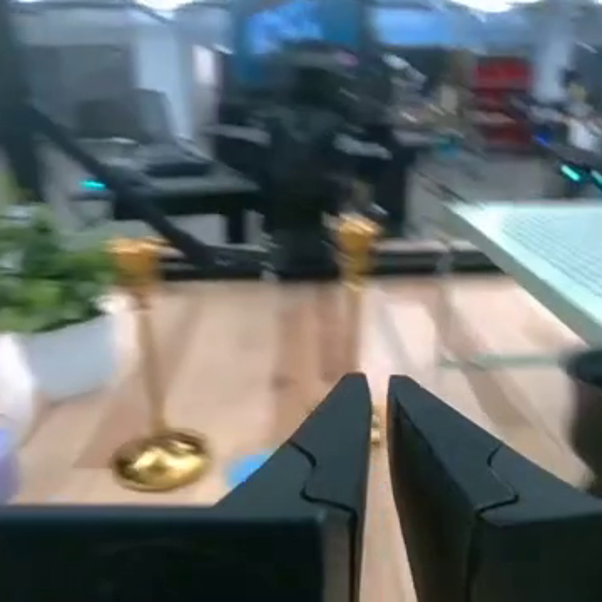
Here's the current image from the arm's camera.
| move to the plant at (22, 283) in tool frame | left 229 millimeters, then down 67 millimeters, then forward 275 millimeters |
